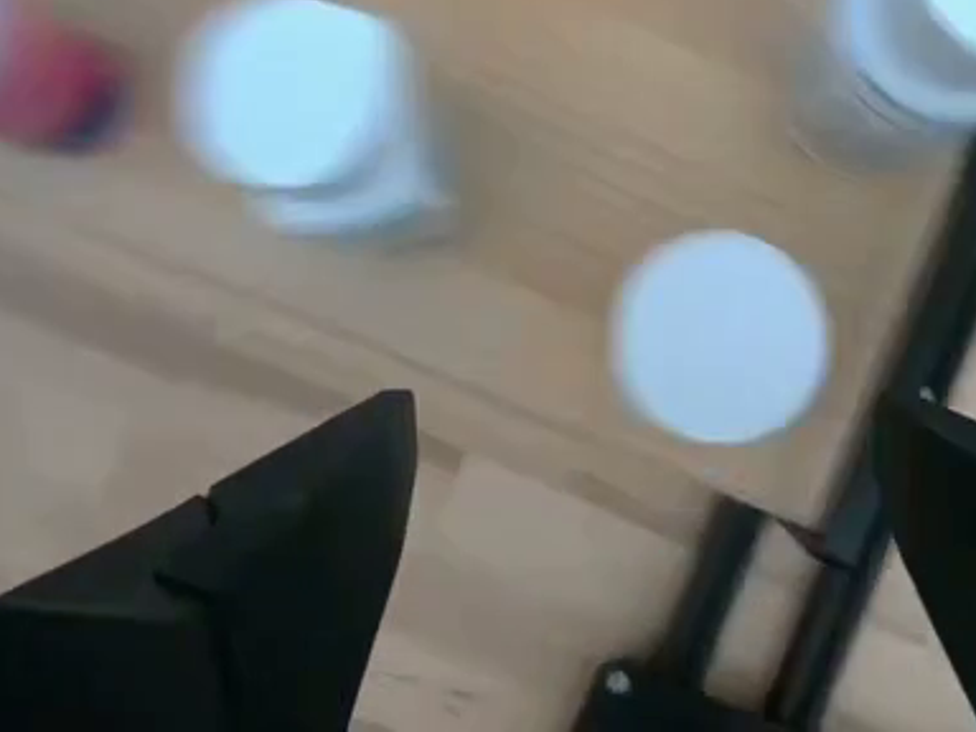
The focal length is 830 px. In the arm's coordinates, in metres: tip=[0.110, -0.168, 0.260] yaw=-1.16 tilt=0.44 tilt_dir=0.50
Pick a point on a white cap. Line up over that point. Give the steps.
White cap: pixel (720, 341)
Where the gripper would land: (638, 389)
Offset right in the image: about 0.018 m
Offset up in the image: about 0.011 m
Image right, in the arm's axes = (cos(yaw), sin(yaw)) = (cos(-1.16), sin(-1.16)) = (0.399, -0.917)
Image up, in the arm's axes = (-sin(yaw), cos(yaw)) = (0.917, 0.399)
Move = offset right * image right + offset up * image up = 0.018 * (0.399, -0.917) + 0.011 * (0.917, 0.399) = (0.017, -0.012) m
New position = tip + move = (0.110, -0.168) + (0.017, -0.012) = (0.127, -0.180) m
Length of the move = sqrt(0.017^2 + (-0.012)^2) = 0.021 m
Lined up already (within 0.02 m)? 0.021 >= 0.02, so no
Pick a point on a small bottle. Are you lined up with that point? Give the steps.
Small bottle: pixel (308, 130)
Where the gripper would land: (638, 389)
Offset right in the image: about -0.064 m
Offset up in the image: about 0.051 m
Image right, in the arm's axes = (cos(yaw), sin(yaw)) = (cos(-1.16), sin(-1.16)) = (0.399, -0.917)
Image up, in the arm's axes = (-sin(yaw), cos(yaw)) = (0.917, 0.399)
Move = offset right * image right + offset up * image up = -0.064 * (0.399, -0.917) + 0.051 * (0.917, 0.399) = (0.021, 0.079) m
New position = tip + move = (0.110, -0.168) + (0.021, 0.079) = (0.131, -0.089) m
Length of the move = sqrt(0.021^2 + 0.079^2) = 0.082 m
Lined up (within 0.02 m)? 0.082 >= 0.02, so no
